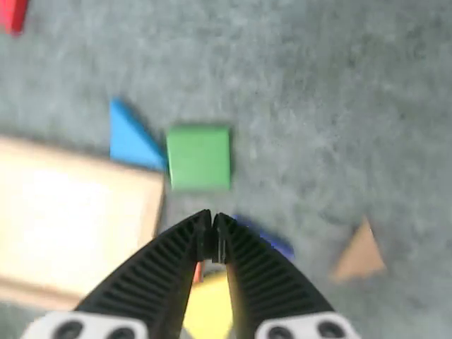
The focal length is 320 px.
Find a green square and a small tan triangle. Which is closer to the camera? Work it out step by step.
Green square: pixel (198, 148), depth ≈ 18.1 cm
Small tan triangle: pixel (360, 260), depth ≈ 20.4 cm
Compare the depths: 18.1 < 20.4
Closer: green square
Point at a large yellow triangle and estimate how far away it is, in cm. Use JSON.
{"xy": [207, 320], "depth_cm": 22.7}
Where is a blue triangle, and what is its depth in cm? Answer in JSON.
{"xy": [132, 146], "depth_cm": 18.2}
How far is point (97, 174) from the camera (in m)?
0.197
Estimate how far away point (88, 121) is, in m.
0.186
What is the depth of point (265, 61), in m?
0.172
